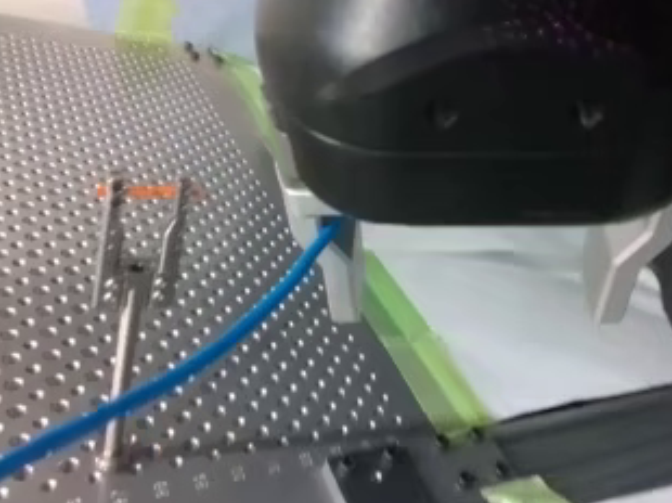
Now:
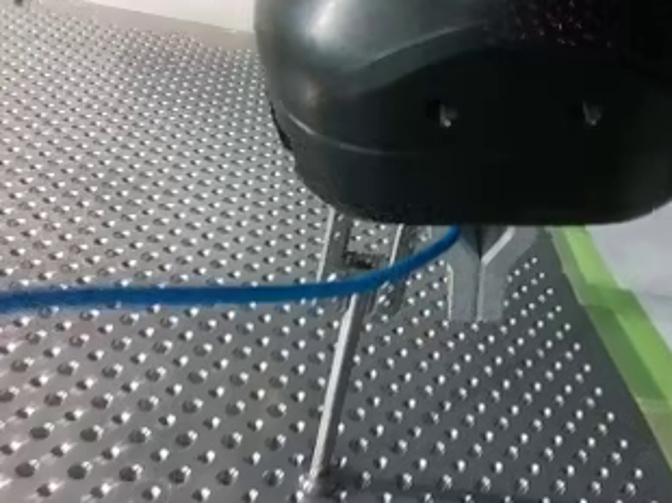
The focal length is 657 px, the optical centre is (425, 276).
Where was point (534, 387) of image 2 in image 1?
[297, 343]
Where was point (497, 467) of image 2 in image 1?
[272, 415]
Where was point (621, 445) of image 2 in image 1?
[371, 378]
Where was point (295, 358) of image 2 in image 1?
[68, 356]
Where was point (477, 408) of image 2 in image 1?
[251, 370]
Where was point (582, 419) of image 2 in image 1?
[339, 363]
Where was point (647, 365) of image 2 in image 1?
[387, 310]
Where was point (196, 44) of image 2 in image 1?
out of view
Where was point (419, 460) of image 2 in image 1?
[203, 424]
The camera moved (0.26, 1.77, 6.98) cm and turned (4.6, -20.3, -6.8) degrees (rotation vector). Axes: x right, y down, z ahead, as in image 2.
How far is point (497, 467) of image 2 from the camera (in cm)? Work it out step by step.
Same point in image 1: (272, 415)
Lens distortion: small
With the camera's turn undone = (272, 415) rotated by (-4.6, 20.3, 6.8) degrees = (488, 462)
Shift in x = 488 - 497 = -9 px, too small to triangulate
Depth by eye ≈ 33.5 cm
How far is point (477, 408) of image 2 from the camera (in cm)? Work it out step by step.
Same point in image 1: (251, 370)
Lens distortion: small
With the camera's turn undone = (251, 370) rotated by (-4.6, 20.3, 6.8) degrees = (474, 414)
Shift in y = 414 - 408 = 6 px, too small to triangulate
Depth by eye ≈ 36.9 cm
